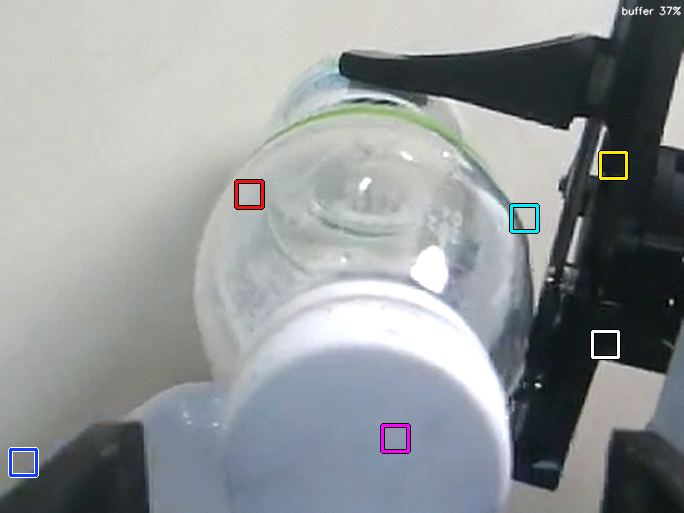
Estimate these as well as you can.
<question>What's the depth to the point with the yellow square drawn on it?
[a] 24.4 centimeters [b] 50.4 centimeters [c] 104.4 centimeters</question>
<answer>a</answer>
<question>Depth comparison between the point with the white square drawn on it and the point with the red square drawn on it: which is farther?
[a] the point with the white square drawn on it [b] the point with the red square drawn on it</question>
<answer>a</answer>
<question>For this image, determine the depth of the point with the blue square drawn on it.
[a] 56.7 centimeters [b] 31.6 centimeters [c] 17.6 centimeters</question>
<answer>b</answer>
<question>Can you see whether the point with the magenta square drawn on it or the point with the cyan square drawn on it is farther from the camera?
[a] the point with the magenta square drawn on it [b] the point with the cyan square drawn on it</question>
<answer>b</answer>
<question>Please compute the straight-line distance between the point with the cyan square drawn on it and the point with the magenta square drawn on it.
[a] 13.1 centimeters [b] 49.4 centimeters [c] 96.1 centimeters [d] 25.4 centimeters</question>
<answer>d</answer>
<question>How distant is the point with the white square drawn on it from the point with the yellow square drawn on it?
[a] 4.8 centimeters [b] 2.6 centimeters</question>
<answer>a</answer>
